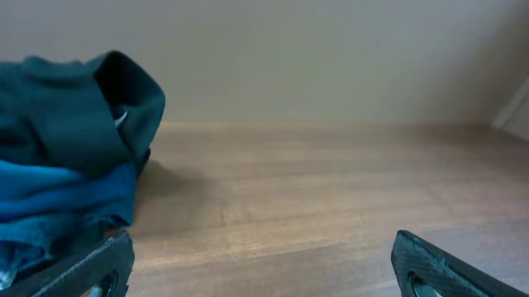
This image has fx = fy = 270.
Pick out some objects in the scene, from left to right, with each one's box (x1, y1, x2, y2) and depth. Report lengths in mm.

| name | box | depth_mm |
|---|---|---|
| dark green cloth | [0, 51, 164, 177] | 253 |
| blue cloth | [0, 162, 141, 288] | 229 |

